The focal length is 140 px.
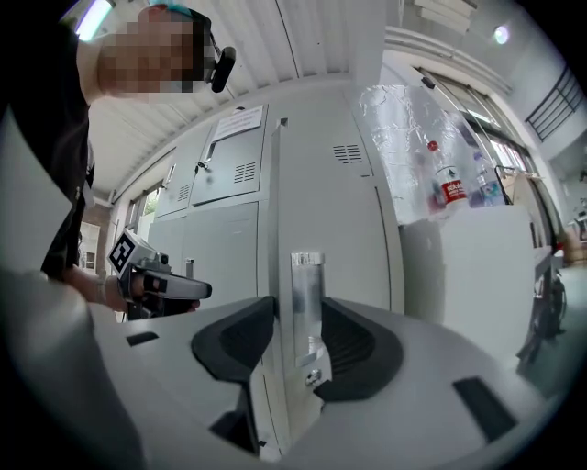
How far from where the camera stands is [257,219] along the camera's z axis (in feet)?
1.112

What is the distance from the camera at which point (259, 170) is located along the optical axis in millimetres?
371

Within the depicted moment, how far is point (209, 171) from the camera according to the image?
42.1 cm

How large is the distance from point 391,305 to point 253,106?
82.0cm

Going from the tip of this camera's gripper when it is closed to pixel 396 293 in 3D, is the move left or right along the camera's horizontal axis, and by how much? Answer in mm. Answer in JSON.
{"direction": "right", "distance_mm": 210}

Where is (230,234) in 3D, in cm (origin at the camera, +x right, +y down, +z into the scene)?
(-17.1, 0.7, 34.4)

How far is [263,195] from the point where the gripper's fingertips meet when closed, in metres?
0.295

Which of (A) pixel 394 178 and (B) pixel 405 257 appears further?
(A) pixel 394 178

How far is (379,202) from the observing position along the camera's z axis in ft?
0.912

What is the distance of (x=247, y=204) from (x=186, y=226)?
0.789ft

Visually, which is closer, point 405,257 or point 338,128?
point 405,257

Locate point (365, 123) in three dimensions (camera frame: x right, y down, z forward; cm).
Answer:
(21.0, -32.6, 32.7)

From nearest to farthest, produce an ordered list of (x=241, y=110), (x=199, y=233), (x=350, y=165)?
(x=350, y=165)
(x=199, y=233)
(x=241, y=110)

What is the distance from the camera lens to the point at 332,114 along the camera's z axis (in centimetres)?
35.6

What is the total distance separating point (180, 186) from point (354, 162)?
25.31 inches

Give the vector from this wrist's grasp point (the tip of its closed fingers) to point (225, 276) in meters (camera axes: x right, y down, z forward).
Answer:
(-0.173, 0.061, 0.216)

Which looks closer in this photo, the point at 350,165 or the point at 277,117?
the point at 350,165

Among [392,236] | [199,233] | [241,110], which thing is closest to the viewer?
[392,236]

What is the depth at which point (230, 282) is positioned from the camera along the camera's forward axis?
12.50 inches

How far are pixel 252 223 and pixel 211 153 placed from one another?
363mm

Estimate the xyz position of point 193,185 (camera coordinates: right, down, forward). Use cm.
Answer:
(-38.2, -17.2, 43.4)

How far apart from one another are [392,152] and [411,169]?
76 mm

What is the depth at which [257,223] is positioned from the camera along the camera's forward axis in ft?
1.104

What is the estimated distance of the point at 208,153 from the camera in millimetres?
440

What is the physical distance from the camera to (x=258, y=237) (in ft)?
1.073

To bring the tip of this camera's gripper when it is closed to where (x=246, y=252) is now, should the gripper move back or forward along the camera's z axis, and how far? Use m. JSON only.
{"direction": "forward", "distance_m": 0.219}

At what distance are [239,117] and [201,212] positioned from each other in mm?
426
